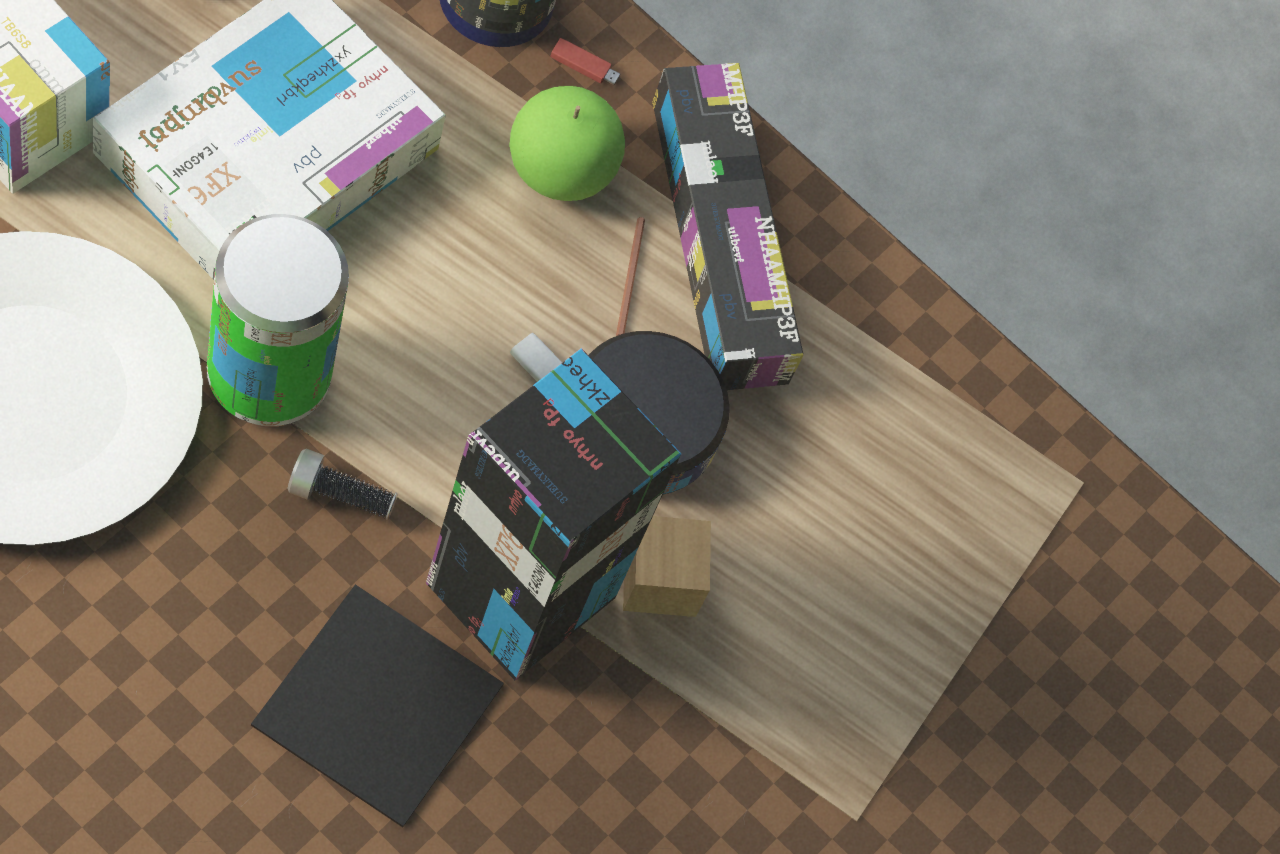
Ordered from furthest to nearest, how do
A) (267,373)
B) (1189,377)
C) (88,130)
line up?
1. (1189,377)
2. (88,130)
3. (267,373)

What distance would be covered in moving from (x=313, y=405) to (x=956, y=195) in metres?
1.081

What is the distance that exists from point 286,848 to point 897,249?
1.608ft

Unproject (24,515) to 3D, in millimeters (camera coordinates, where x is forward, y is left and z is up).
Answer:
(1485, 313, -45)

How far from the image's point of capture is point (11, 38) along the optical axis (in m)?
1.526

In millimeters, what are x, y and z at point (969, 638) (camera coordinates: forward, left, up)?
(1560, -176, -113)

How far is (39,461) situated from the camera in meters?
1.507

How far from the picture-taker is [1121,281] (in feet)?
8.194

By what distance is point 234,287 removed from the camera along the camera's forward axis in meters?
1.435

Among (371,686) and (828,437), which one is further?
(828,437)

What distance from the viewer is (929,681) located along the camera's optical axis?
1.546m

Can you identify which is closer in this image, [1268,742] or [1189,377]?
[1268,742]

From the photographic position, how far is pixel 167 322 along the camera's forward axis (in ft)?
5.057

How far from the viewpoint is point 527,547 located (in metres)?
1.377

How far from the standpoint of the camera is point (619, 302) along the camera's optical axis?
1607mm

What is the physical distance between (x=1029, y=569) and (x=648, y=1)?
106.8 cm

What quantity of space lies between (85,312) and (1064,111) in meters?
1.233
